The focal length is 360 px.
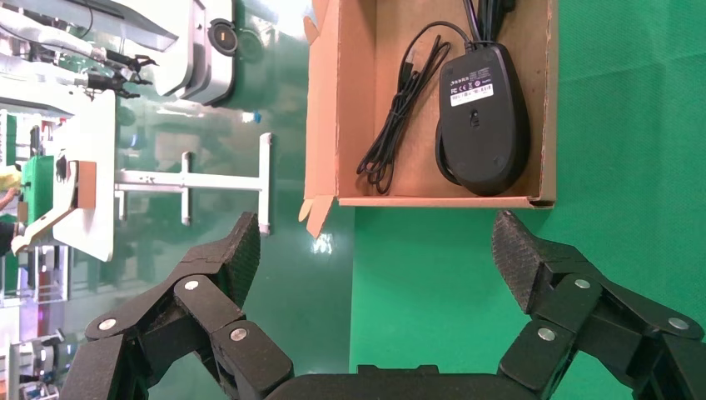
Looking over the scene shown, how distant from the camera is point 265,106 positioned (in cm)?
193.1

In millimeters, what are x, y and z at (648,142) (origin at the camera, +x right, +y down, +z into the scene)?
(186, -39, 226)

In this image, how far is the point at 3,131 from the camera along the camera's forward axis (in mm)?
3330

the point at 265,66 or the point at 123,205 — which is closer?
the point at 265,66

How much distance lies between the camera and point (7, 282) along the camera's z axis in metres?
3.932

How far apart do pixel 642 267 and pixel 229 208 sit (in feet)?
6.932

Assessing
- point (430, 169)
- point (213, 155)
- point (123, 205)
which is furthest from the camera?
point (123, 205)

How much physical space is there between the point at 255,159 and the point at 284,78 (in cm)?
46.7

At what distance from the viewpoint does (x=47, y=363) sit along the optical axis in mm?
3807

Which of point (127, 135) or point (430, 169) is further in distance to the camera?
point (127, 135)

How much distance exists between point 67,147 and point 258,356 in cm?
214.1

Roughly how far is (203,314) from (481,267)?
25.9 centimetres

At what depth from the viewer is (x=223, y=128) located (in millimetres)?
2243

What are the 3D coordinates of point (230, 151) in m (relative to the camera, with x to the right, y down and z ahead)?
(-0.750, -0.322, 2.191)

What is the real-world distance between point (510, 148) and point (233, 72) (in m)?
2.201

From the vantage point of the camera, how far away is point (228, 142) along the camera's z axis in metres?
2.201

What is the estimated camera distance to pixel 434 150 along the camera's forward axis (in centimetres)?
33.5

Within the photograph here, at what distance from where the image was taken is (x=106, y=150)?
127.7 cm

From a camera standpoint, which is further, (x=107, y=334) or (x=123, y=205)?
(x=123, y=205)

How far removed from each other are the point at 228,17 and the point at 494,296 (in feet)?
7.235

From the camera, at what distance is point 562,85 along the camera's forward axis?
0.854 ft

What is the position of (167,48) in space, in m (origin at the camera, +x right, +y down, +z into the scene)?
(-1.008, -0.843, 1.946)

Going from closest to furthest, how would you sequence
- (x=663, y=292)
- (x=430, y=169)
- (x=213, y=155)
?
(x=663, y=292) < (x=430, y=169) < (x=213, y=155)
